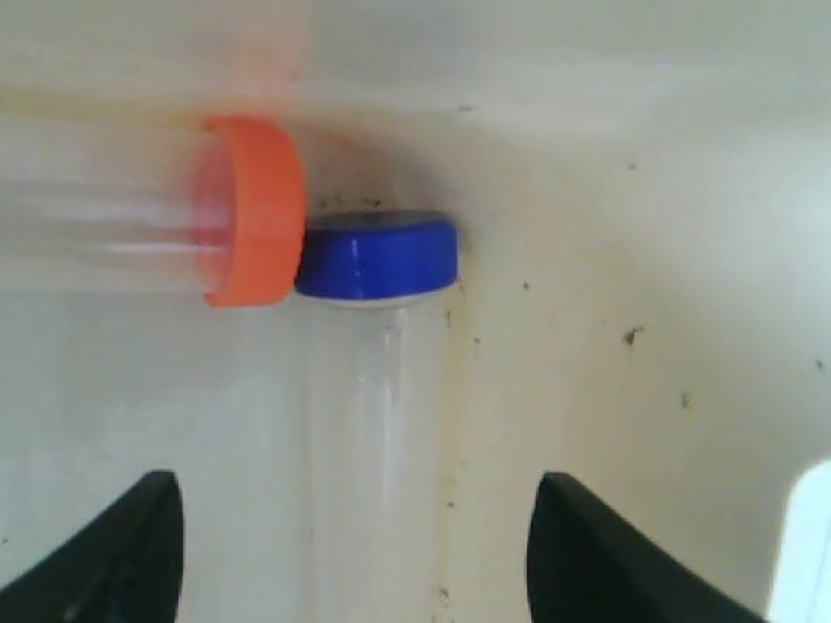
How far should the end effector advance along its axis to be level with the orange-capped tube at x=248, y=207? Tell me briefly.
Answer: About 3.2 centimetres.
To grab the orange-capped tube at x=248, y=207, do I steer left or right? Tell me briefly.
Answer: Left.
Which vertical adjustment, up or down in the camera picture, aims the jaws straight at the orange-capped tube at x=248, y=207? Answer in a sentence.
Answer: The gripper should go up.
